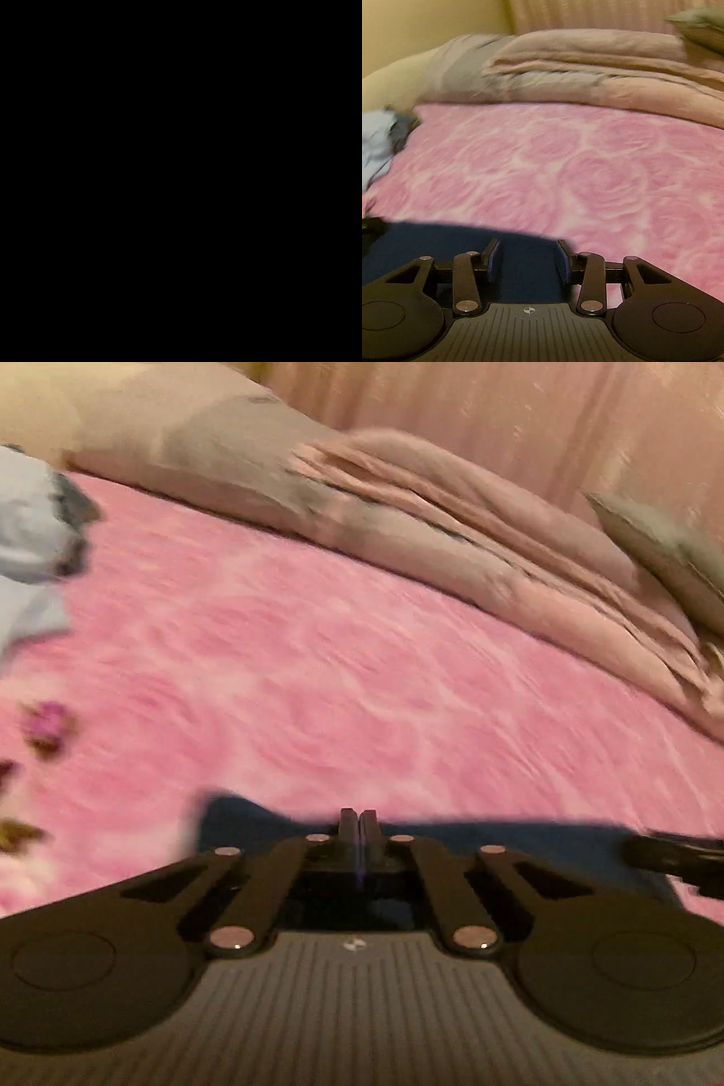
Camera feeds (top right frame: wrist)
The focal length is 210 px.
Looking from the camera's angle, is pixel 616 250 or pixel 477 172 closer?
pixel 616 250

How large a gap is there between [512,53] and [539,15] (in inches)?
50.21

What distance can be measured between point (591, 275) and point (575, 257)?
0.90 inches

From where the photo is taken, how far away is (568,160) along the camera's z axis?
0.316 m

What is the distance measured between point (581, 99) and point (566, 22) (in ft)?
4.321

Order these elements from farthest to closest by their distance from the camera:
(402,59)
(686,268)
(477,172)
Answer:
1. (402,59)
2. (477,172)
3. (686,268)

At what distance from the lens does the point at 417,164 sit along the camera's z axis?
0.394 metres

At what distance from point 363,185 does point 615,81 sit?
60.1 centimetres

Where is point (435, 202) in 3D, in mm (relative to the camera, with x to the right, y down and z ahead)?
(-156, 29, 281)

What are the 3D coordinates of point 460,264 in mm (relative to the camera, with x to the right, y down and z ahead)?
(-35, 35, 81)

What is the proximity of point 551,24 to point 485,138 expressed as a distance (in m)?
1.484

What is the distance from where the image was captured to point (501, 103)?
577mm

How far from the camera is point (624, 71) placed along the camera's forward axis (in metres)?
0.404

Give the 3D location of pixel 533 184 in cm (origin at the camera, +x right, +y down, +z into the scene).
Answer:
(-1.2, 0.5, 28.2)

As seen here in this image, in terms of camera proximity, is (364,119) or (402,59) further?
(402,59)

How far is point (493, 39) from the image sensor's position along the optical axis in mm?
828

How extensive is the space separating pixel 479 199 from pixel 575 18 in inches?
63.30

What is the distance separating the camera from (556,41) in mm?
453

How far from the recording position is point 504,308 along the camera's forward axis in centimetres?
5.6

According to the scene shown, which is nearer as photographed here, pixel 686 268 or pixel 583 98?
pixel 686 268

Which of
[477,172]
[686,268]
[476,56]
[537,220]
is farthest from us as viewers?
[476,56]

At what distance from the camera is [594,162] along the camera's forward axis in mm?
303

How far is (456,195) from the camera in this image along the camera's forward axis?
0.288 m
